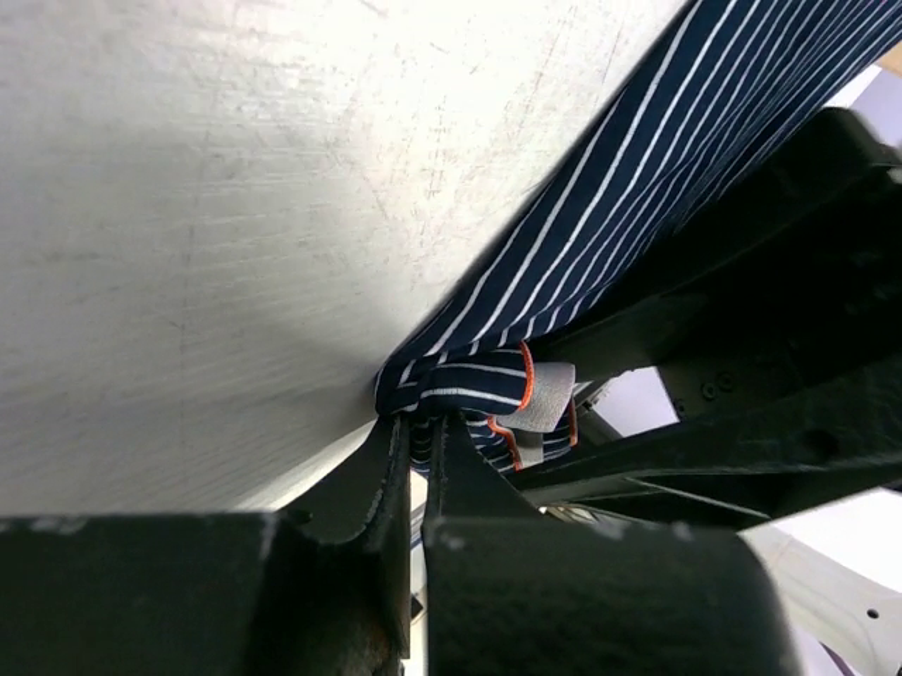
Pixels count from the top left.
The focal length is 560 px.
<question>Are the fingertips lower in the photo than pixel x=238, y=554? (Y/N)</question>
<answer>N</answer>
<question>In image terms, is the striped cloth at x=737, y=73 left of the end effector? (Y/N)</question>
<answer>N</answer>
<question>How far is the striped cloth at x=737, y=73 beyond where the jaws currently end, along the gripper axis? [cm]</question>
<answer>5.2 cm</answer>
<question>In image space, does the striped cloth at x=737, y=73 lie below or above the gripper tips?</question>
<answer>above</answer>
